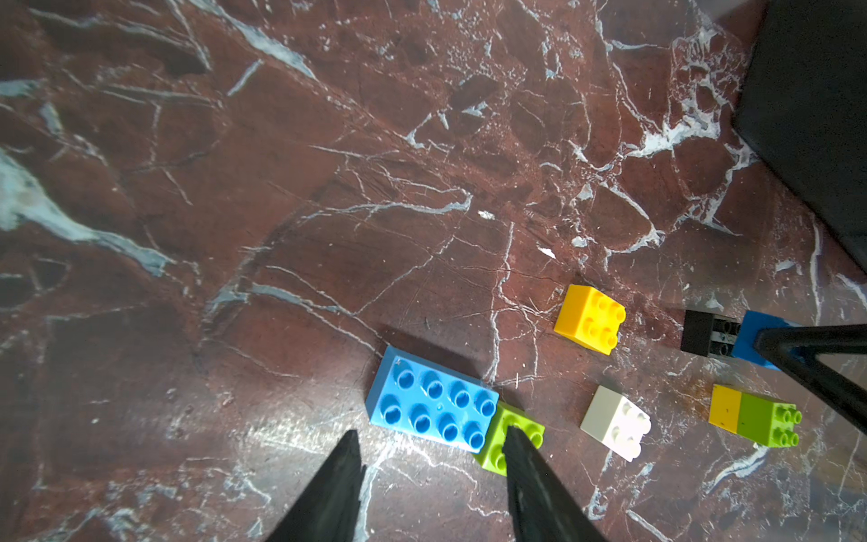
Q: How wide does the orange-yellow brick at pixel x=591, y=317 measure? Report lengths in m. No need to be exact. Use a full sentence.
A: In reality, the orange-yellow brick at pixel x=591, y=317 is 0.04 meters wide.
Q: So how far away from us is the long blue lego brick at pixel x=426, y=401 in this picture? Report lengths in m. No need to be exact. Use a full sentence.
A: The depth at the long blue lego brick at pixel x=426, y=401 is 0.15 meters.
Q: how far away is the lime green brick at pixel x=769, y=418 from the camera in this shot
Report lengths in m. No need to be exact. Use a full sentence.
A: The estimated depth of the lime green brick at pixel x=769, y=418 from the camera is 0.23 meters.
